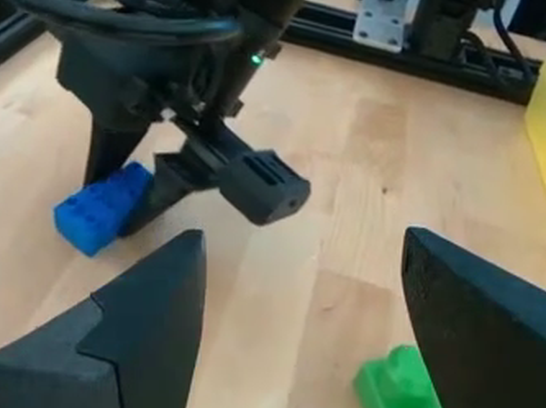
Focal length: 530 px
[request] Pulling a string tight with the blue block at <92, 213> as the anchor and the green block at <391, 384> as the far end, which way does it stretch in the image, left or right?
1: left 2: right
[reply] 2
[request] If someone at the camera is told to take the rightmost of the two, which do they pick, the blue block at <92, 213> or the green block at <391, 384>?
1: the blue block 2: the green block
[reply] 2
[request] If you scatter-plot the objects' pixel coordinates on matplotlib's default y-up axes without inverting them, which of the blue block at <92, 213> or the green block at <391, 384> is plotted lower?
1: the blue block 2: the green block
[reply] 1
